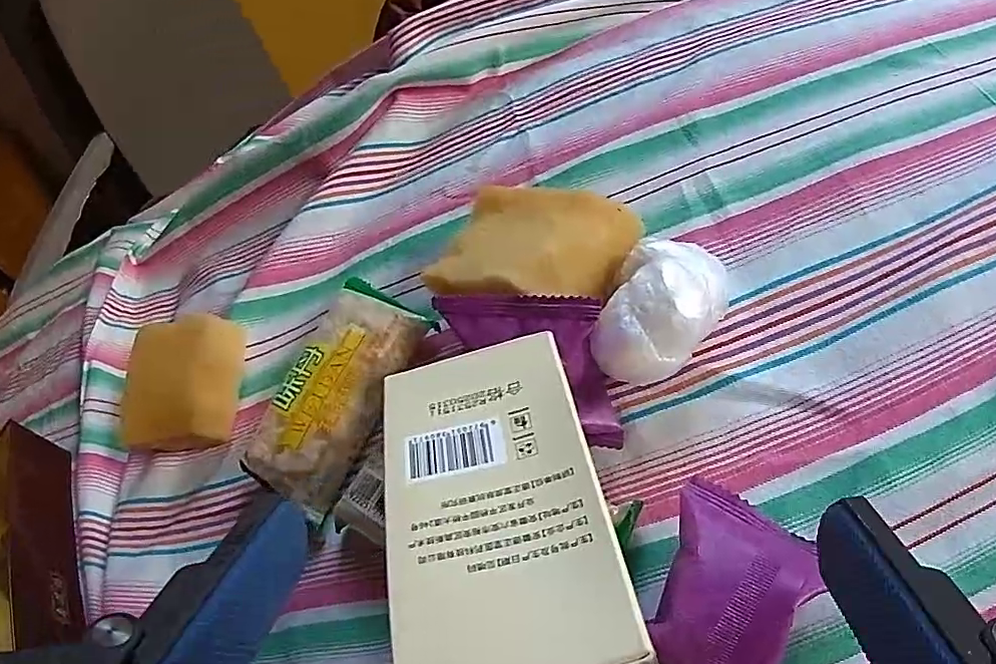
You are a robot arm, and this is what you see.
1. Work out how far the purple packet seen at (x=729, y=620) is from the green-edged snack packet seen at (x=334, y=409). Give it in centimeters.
I get 17.1 centimeters.
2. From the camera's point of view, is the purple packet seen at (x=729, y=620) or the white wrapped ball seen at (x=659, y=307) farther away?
The white wrapped ball is further away.
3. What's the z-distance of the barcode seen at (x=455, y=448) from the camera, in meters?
That's 0.145 meters.
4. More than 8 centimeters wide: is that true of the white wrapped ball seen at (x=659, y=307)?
no
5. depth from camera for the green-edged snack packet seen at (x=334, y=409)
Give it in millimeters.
It's 238 millimeters away.
